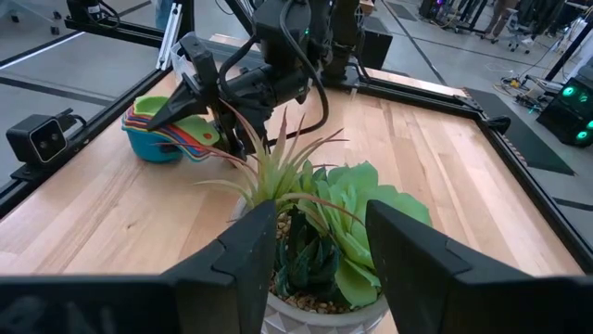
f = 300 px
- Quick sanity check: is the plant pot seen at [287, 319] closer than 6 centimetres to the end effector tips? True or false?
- False.
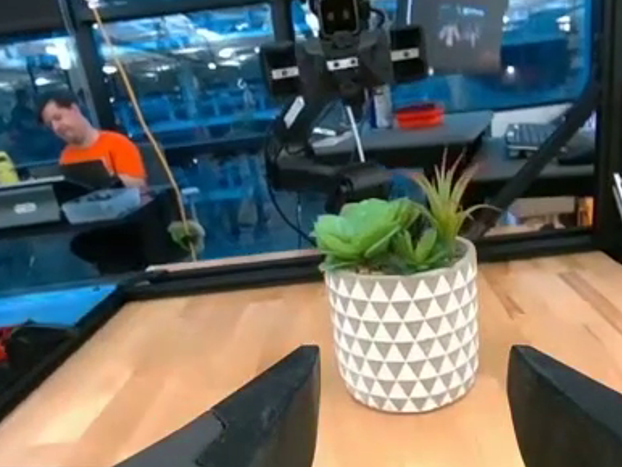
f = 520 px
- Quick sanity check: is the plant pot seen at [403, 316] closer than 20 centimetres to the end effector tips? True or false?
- False.
